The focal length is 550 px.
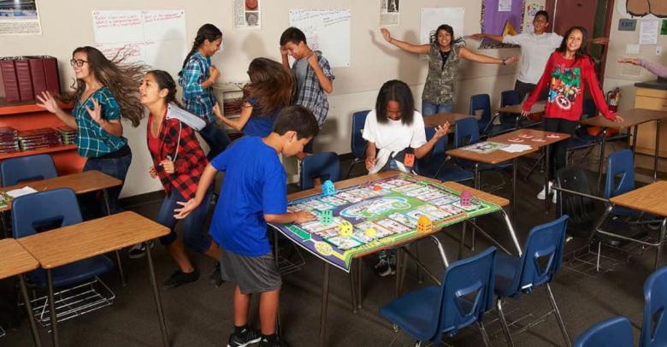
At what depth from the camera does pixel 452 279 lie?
2.27 metres

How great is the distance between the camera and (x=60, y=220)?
3191 mm

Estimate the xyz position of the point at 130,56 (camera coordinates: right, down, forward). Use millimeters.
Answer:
(-1848, -1062, 5016)

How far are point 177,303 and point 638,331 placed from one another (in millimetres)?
2837

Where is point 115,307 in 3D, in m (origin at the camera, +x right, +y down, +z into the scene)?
(-1.39, 0.86, 3.53)

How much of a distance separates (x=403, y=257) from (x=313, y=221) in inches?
35.3

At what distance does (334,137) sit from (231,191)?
425cm

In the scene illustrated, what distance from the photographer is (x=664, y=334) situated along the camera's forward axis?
2260mm

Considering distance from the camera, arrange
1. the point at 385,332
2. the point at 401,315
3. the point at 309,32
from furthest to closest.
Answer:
the point at 309,32 → the point at 385,332 → the point at 401,315

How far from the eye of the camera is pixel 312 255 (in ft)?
14.0

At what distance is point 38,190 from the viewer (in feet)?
11.6

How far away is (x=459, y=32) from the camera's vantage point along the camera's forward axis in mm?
7832

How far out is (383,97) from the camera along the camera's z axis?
12.4 ft

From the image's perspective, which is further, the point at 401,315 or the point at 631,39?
the point at 631,39

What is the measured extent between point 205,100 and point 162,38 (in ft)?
2.85

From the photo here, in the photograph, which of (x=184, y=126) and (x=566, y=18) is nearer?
(x=184, y=126)

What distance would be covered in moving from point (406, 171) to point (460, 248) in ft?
2.12

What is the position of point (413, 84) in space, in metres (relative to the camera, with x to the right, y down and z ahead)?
(1.08, -1.21, 7.46)

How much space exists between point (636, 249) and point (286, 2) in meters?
4.10

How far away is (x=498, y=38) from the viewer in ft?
25.0

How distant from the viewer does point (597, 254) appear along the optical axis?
4.26m

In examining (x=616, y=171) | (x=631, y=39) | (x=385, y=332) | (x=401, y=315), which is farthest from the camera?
(x=631, y=39)

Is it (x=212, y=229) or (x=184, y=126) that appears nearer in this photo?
(x=212, y=229)
